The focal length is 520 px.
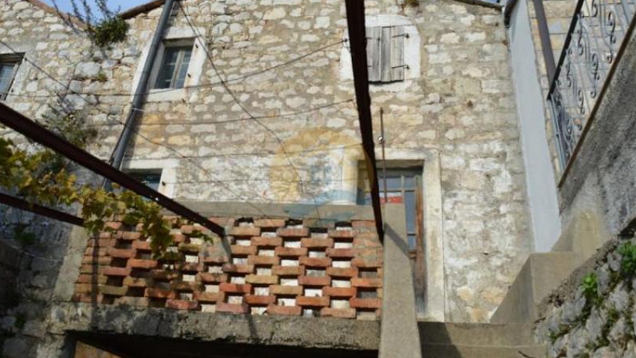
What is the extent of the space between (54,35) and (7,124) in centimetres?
630

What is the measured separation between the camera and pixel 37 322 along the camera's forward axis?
5.78 metres

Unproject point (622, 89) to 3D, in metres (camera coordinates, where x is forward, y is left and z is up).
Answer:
(3.02, -1.78, 0.52)

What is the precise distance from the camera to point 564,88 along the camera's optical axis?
442cm

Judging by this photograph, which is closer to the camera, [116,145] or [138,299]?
[138,299]

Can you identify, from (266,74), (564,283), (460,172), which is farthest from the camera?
(266,74)

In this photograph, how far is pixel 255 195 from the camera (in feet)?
20.6

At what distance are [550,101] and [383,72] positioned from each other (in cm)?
253

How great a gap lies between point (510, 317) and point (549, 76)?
7.42 feet

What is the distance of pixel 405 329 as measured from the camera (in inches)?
107

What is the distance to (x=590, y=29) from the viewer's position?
3825mm

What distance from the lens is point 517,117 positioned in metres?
6.17

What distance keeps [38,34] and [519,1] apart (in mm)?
6991

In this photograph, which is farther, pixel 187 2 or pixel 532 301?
pixel 187 2

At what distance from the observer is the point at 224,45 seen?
7450mm

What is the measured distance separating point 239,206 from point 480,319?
9.38 ft

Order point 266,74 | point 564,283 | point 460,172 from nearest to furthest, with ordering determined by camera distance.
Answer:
point 564,283, point 460,172, point 266,74

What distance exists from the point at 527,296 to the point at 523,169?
7.76 feet

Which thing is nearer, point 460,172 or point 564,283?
point 564,283

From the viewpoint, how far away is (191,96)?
281 inches

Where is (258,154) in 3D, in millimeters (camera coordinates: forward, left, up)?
(6507, 753, 306)

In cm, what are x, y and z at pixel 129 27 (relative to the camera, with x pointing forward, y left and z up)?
(786, 286, 229)

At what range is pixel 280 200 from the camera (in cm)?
617
